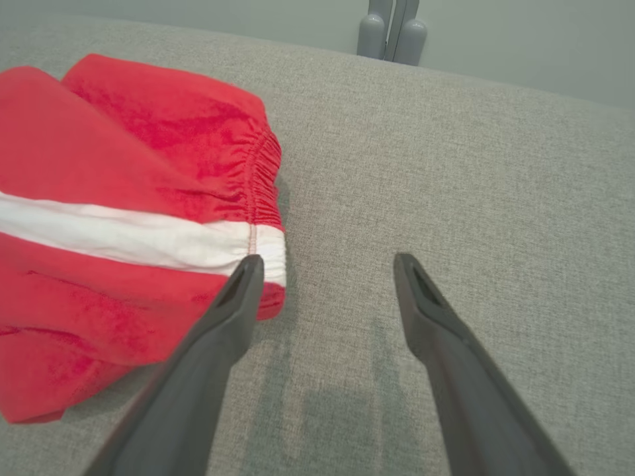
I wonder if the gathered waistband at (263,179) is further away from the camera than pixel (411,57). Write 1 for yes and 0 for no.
0
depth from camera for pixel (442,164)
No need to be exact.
~226 millimeters
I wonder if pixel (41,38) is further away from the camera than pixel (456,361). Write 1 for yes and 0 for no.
1
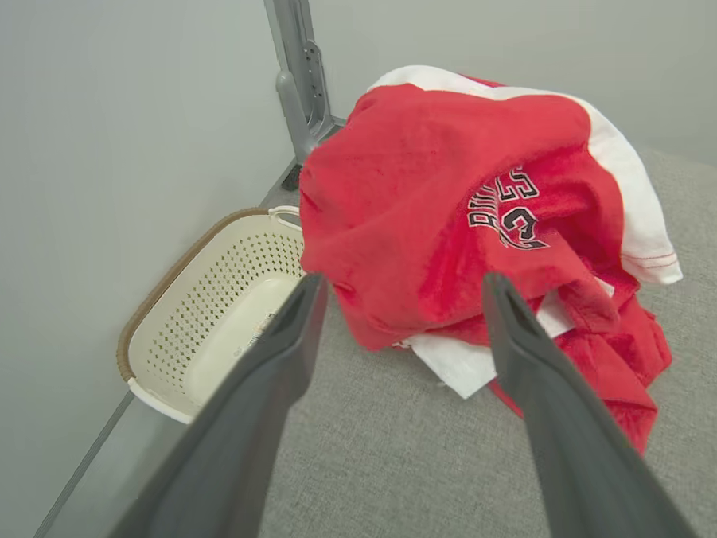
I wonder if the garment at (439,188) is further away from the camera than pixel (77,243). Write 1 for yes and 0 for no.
0
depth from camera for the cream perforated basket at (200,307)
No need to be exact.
~598 millimeters
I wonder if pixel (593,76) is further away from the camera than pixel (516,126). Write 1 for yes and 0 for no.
1
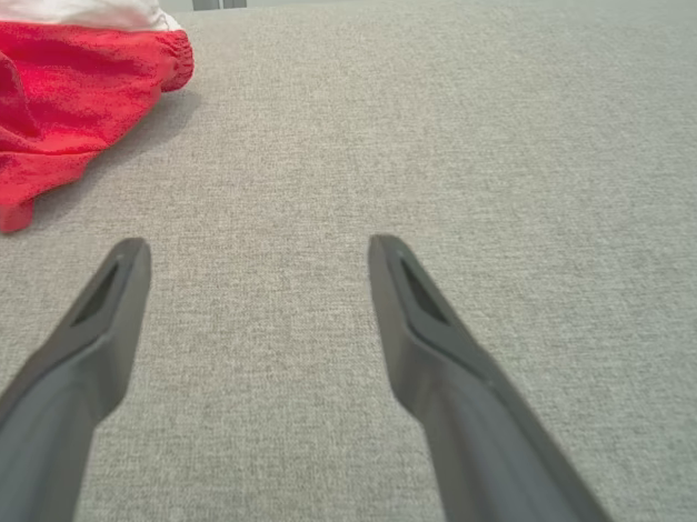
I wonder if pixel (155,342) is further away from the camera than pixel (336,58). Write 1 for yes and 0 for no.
0
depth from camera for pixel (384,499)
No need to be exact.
~176 millimeters
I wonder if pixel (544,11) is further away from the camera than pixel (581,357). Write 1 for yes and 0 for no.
1
